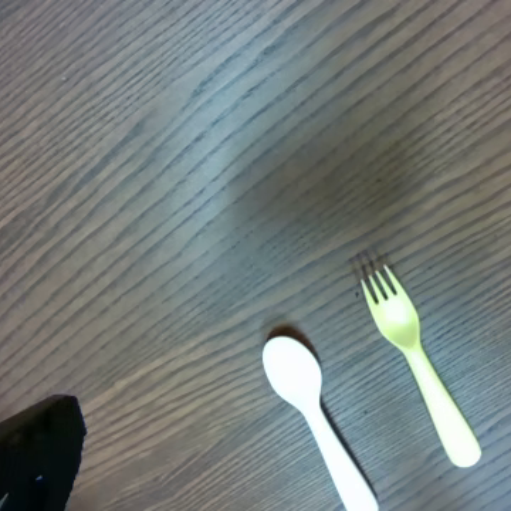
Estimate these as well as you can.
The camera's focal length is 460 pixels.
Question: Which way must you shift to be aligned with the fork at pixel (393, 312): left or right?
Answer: right

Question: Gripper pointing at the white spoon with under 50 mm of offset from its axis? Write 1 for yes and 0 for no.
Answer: 0

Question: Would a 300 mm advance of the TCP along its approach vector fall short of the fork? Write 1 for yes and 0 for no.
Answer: 0

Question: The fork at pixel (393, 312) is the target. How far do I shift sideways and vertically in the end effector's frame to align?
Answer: 60 mm right, 79 mm down

